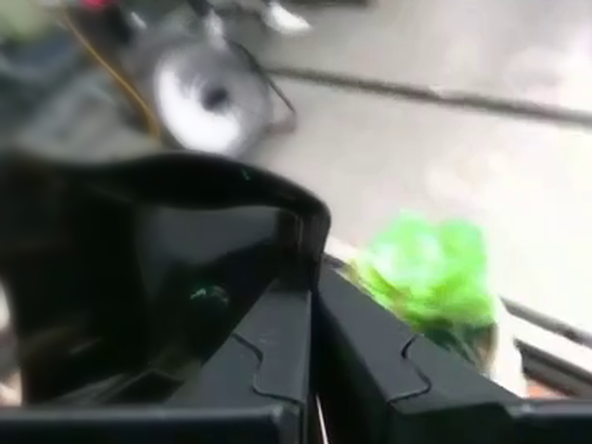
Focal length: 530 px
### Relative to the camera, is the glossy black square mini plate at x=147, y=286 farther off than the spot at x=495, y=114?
No

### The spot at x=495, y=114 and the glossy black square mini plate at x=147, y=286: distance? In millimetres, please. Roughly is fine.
2038 millimeters

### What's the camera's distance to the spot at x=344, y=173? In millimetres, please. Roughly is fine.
2024 millimeters

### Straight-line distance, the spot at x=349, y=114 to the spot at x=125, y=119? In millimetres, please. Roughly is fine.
1375 millimeters

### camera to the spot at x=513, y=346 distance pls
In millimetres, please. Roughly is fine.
323 millimeters

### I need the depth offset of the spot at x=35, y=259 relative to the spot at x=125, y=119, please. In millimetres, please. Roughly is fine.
-2825 millimeters

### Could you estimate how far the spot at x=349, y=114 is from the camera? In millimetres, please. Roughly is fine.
2299 millimeters

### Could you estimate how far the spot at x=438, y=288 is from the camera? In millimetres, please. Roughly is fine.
312 millimeters

